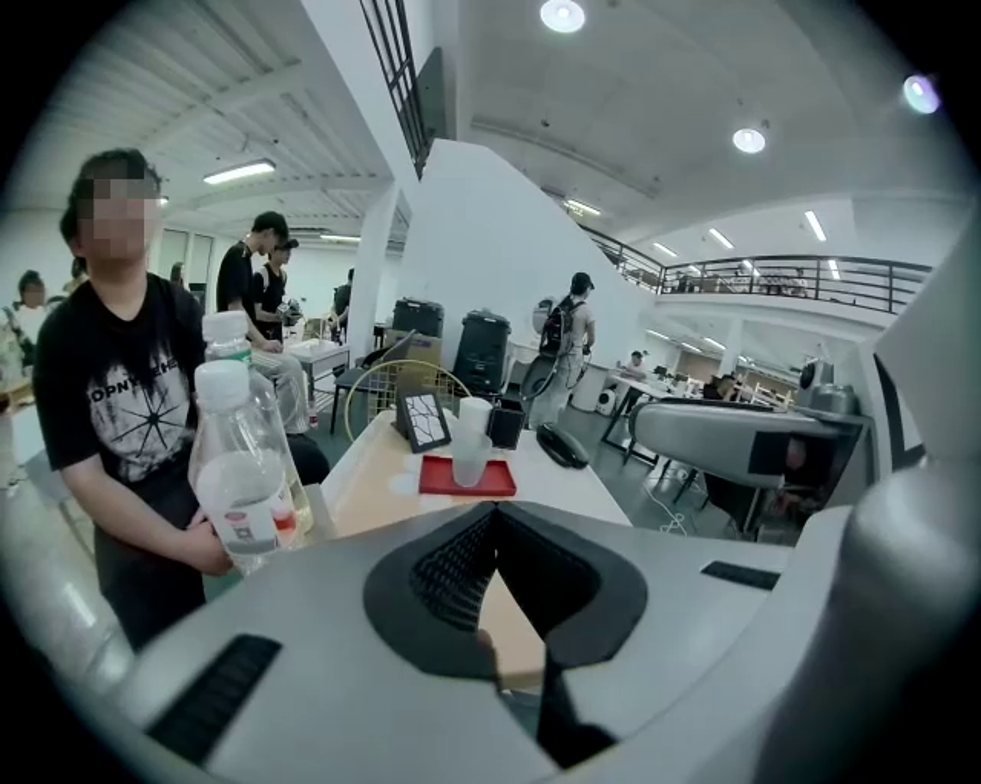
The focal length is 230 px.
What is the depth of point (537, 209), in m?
2.817
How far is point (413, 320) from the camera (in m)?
2.442
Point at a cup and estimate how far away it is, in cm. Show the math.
Pixel: (468, 447)
Opposite edges: (471, 431), (471, 486)
Size in pixels = 486 − 431 = 55 px
Real size ≈ 11.2 cm
Depth = focal length × real size / size in pixels = 230 × 11.2 / 55 = 46.8 cm
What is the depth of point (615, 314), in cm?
351.4
